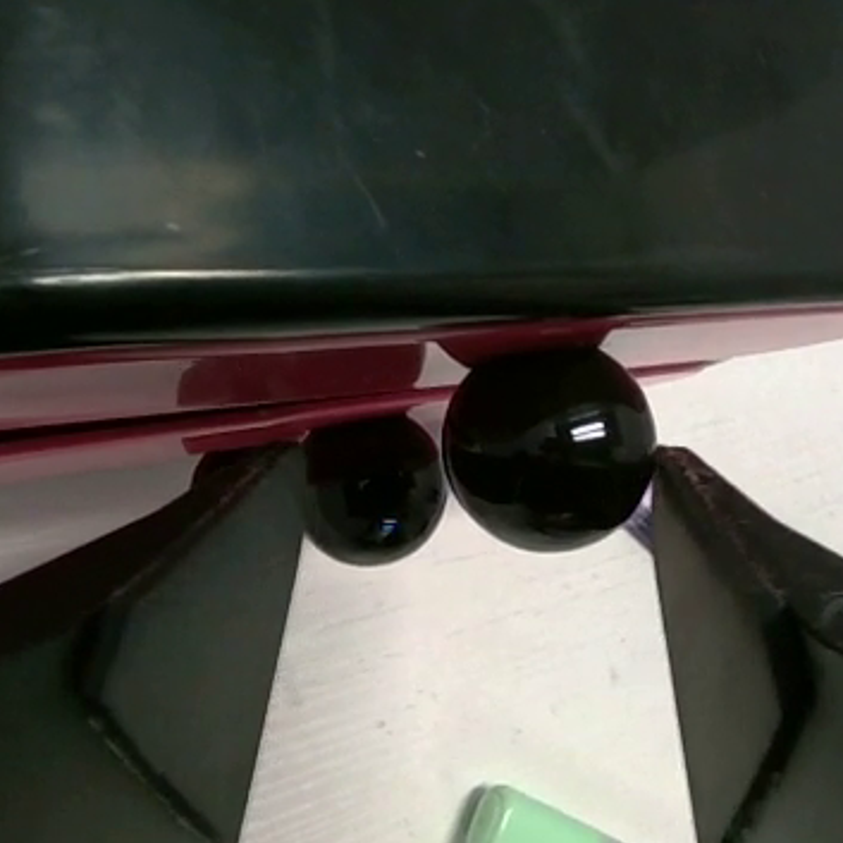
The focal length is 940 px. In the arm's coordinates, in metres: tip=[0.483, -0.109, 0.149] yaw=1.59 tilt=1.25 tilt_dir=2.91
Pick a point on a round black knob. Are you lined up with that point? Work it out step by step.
Round black knob: at (550, 442)
Where the gripper would land if lowered vertically: (473, 465)
Offset right in the image ≈ -0.001 m
Offset up in the image ≈ 0.000 m
Image right, in the arm's axes = (cos(yaw), sin(yaw)) = (cos(1.59), sin(1.59)) = (-0.019, 1.000)
Image up, in the arm's axes = (-sin(yaw), cos(yaw)) = (-1.000, -0.019)
Move = offset right * image right + offset up * image up = -0.001 * (-0.019, 1.000) + 0.000 * (-1.000, -0.019) = (0.000, -0.001) m
Target = tip + move = (0.483, -0.109) + (0.000, -0.001) = (0.483, -0.110) m
Length of the move = sqrt(0.000^2 + (-0.001)^2) = 0.001 m
Lined up (within 0.02 m)? 0.001 < 0.02, so yes
